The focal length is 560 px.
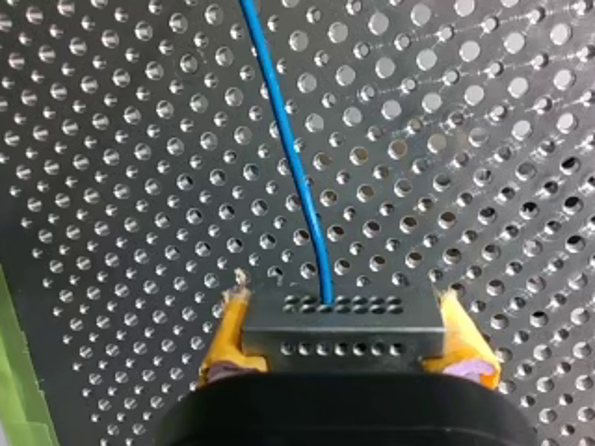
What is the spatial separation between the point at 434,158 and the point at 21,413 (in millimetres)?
337

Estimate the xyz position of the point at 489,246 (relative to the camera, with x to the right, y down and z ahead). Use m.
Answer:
(0.101, 0.012, 0.288)

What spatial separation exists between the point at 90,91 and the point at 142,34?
0.046m

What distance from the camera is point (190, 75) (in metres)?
0.299

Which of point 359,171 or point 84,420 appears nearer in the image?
point 359,171

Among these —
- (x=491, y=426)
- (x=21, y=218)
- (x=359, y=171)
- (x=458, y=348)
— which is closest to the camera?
(x=491, y=426)

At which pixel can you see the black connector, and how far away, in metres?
(343, 316), 0.115 metres

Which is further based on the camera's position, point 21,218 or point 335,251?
point 21,218

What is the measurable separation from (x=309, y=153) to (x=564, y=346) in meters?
0.171

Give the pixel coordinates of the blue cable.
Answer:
[285,131]

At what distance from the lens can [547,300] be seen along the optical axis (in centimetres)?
28.5

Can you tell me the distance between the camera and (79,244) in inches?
13.78

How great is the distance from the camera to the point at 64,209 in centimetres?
34.5

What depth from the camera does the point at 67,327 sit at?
14.66 inches

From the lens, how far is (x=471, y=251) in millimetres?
288

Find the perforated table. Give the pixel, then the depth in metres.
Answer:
[542, 140], 0.263 metres

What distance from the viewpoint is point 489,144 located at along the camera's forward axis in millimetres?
270

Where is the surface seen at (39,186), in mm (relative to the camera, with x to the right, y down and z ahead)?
(-152, -21, 345)

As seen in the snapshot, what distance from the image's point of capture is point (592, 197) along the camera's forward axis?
0.265m

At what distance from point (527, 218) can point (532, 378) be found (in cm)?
9.2
